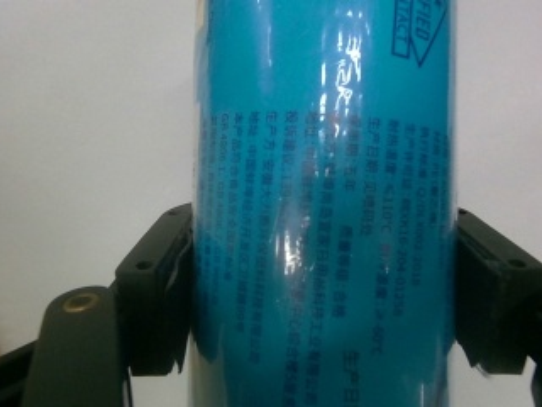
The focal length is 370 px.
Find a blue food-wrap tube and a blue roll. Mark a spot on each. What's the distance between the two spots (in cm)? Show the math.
Blue food-wrap tube: at (324, 170), depth ≈ 6.2 cm
Blue roll: at (324, 204), depth ≈ 6.2 cm
Gap across the image ≈ 0.6 cm
Depth gap = 6.2 - 6.2 = 0.0 cm
Straight-line distance = sqrt(gap across the image^2 + depth gap^2) = sqrt(0.6^2 + 0.0^2) = 0.6 cm
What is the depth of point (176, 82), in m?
0.23
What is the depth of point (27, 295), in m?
0.22
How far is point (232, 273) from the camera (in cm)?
6.7
